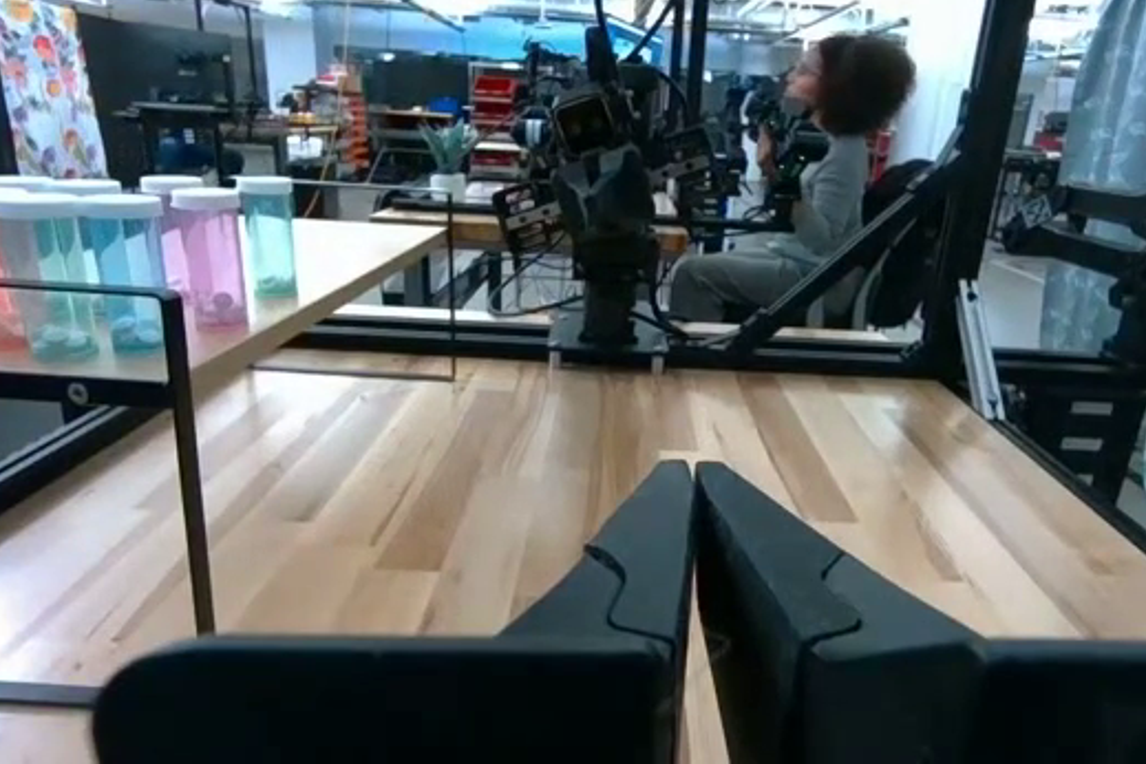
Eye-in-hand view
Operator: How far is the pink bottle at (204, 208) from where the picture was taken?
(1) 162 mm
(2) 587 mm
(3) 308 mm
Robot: 3
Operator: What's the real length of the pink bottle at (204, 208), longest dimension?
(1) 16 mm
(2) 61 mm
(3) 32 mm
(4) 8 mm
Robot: 2
